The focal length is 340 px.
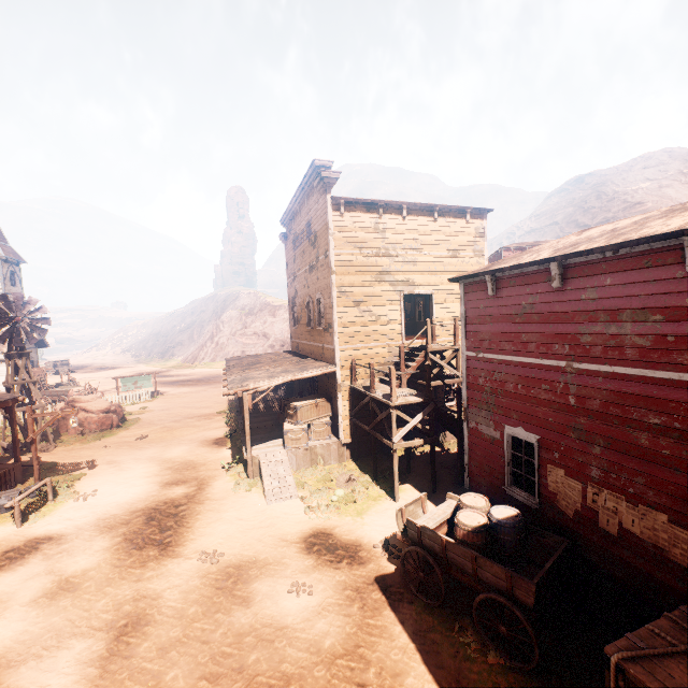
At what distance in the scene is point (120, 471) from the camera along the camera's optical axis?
15117mm

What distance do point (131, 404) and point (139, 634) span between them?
2563 cm

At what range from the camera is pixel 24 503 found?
12.4 metres

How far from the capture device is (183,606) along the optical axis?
7.59 metres

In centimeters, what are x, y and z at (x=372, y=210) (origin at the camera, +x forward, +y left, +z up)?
(1480, -123, 576)

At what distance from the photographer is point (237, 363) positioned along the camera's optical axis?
21250mm

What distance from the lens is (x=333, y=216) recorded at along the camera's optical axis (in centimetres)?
1425

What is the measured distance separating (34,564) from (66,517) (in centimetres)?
249

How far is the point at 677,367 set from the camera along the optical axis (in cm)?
520

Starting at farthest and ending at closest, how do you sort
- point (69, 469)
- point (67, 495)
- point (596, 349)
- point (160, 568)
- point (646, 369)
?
1. point (69, 469)
2. point (67, 495)
3. point (160, 568)
4. point (596, 349)
5. point (646, 369)

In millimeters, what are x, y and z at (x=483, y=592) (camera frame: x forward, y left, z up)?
(6312, -2555, -4567)

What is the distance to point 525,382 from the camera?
786cm

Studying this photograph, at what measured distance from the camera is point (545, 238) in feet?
245

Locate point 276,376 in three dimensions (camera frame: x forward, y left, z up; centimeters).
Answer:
(1421, 278, -135)

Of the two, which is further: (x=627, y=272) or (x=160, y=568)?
(x=160, y=568)

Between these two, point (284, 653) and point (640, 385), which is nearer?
point (640, 385)

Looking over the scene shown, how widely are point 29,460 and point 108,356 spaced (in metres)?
62.4

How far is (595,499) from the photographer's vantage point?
21.3 ft

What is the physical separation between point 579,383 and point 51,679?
437 inches

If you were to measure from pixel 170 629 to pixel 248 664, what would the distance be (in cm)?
202

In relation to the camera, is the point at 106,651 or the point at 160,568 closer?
the point at 106,651

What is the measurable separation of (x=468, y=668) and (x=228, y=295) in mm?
77081

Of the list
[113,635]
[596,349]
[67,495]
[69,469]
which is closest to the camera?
[596,349]
